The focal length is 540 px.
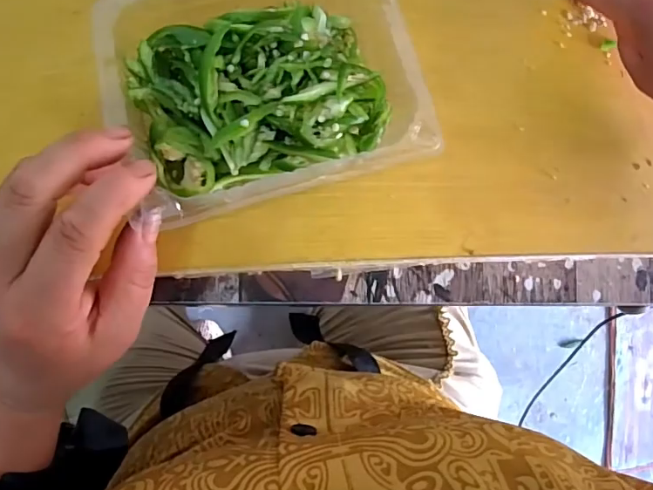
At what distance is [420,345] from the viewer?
1.615ft

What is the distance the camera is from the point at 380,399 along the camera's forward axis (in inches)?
11.15

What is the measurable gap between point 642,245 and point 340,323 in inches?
12.15

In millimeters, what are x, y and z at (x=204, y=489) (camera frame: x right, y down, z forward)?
(-50, 94, 191)

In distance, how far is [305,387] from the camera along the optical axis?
28.1 centimetres

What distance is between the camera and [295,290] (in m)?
0.262

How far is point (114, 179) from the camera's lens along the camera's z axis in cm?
18.1

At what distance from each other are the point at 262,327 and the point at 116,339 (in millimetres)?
783

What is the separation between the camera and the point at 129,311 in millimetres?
206

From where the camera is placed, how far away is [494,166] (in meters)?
0.277

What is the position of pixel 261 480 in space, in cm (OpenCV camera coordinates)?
(-2.8, 9.2, 19.6)

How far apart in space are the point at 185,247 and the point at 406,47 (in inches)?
5.29

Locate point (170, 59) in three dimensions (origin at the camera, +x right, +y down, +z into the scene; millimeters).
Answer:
(-75, -87, 234)

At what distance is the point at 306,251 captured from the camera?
0.828 feet

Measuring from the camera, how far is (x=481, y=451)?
0.193 m

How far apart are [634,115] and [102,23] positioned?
0.314m
